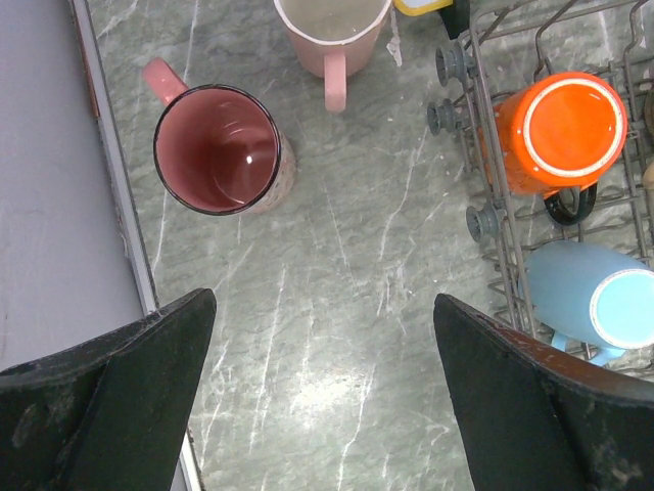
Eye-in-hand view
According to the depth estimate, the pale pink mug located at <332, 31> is 14.5 inches from the camera.
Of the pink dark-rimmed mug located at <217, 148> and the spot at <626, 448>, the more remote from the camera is the pink dark-rimmed mug located at <217, 148>.
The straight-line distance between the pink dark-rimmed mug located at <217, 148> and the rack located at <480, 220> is 9.3 inches.
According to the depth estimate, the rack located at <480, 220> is 11.8 inches from the camera.
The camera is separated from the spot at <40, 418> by 2.5 inches.
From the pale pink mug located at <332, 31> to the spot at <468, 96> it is 5.6 inches.
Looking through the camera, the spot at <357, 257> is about 15.4 inches away.
